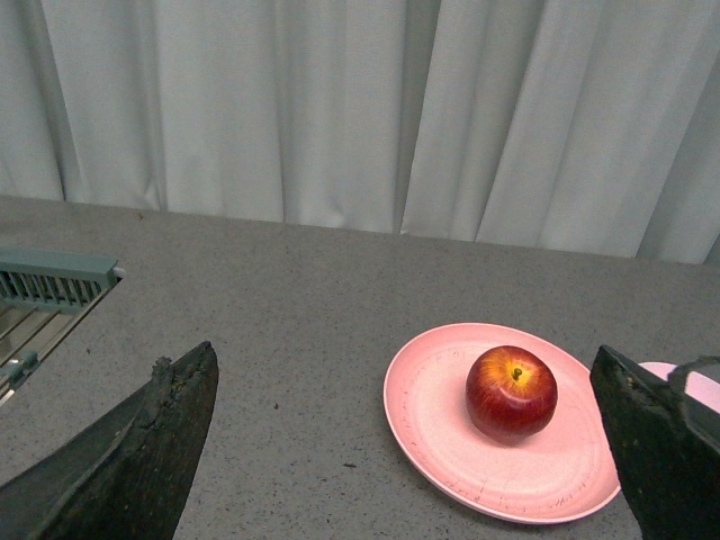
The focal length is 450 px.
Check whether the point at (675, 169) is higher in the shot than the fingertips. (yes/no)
Yes.
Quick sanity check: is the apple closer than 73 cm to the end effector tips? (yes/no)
Yes.
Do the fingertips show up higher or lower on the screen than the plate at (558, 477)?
Higher.
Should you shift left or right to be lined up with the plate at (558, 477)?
Right.
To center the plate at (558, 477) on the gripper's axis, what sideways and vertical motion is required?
Right 16.2 cm; down 27.5 cm.
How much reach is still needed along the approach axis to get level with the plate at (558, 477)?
16.7 cm.
